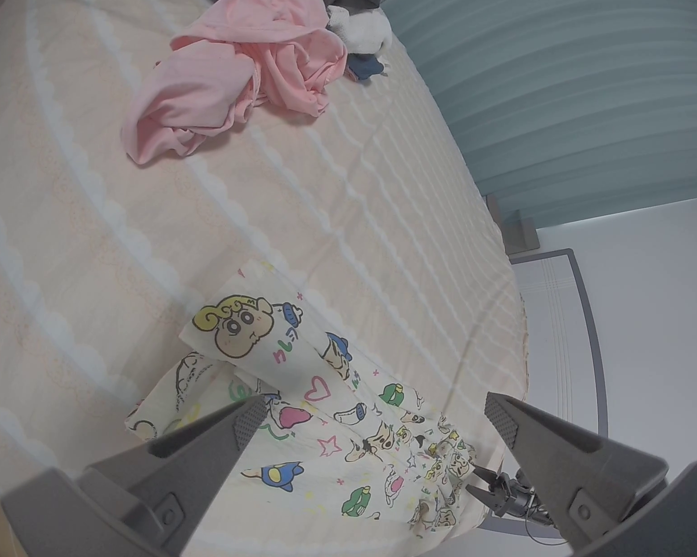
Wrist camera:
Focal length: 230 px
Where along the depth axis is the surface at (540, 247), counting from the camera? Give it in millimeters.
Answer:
1227 mm
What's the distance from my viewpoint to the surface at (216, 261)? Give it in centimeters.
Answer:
17.3 cm
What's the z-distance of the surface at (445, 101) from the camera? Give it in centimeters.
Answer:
104.7 cm
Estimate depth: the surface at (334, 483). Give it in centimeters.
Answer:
18.2 cm
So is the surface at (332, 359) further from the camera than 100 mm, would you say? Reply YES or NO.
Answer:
YES
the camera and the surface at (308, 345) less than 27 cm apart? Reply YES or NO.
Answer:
YES
